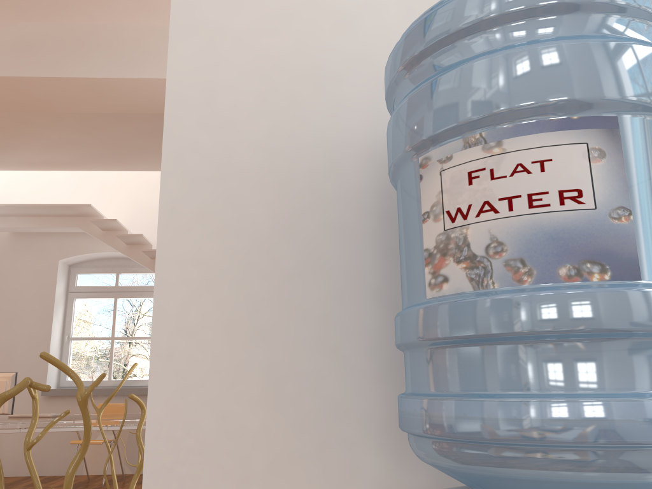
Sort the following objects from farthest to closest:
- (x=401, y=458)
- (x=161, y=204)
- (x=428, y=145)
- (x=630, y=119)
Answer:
1. (x=161, y=204)
2. (x=401, y=458)
3. (x=428, y=145)
4. (x=630, y=119)

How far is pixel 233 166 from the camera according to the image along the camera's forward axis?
0.99 m

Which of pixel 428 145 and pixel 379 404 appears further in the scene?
pixel 379 404

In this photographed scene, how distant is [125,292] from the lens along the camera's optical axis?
760cm

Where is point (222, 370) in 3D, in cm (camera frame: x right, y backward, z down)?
(-17, -90, 20)

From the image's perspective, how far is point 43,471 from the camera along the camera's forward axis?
265 inches

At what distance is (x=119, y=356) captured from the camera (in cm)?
912

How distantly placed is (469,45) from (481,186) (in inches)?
6.5

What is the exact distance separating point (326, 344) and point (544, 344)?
452mm

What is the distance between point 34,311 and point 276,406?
23.8ft

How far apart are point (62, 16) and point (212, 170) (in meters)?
3.39

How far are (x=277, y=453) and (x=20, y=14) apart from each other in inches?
151

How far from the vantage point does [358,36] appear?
3.48 ft

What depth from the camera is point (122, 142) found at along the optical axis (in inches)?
222

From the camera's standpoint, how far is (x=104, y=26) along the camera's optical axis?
377cm

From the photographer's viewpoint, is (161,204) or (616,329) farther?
(161,204)

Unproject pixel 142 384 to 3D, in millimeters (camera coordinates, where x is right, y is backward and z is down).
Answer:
(-2377, -7334, 1823)

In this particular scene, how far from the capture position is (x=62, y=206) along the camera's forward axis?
6392 mm

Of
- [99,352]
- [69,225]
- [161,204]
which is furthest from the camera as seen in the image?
[99,352]

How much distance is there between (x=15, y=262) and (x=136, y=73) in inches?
187

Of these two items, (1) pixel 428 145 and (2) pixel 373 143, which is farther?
(2) pixel 373 143

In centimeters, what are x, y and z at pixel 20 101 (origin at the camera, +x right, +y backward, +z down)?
(-215, -397, -101)

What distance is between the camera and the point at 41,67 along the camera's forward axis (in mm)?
3675
